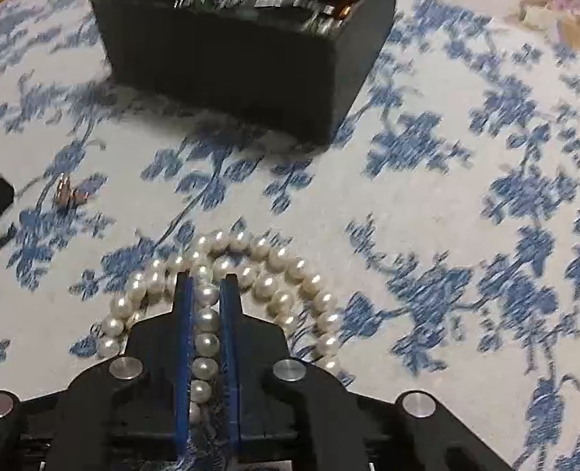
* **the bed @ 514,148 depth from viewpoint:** 18 cm
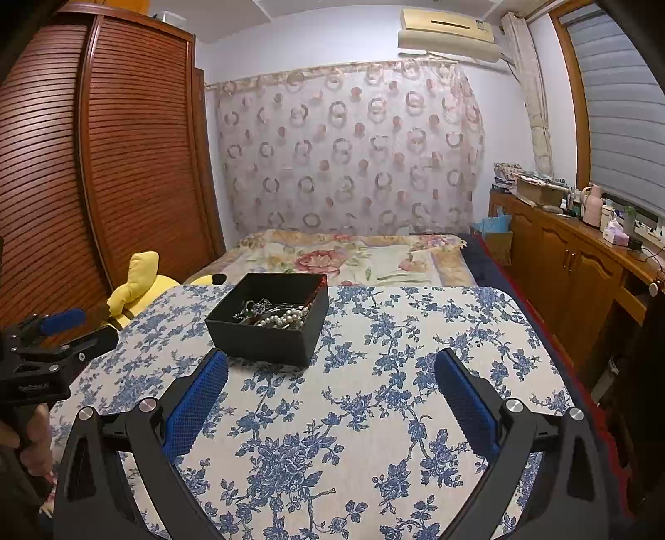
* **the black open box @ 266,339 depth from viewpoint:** 27 cm
